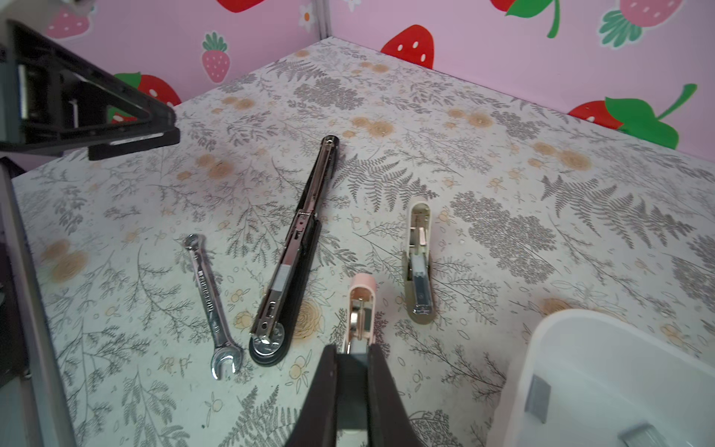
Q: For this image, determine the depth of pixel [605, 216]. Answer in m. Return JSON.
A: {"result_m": 0.305}
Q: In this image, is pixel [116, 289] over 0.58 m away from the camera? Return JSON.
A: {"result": false}
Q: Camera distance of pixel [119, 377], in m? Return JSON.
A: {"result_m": 0.226}
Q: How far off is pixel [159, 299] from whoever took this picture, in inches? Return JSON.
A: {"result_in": 10.6}
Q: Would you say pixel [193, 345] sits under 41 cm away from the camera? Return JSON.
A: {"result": true}
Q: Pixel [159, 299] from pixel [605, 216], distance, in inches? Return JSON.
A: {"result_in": 20.6}
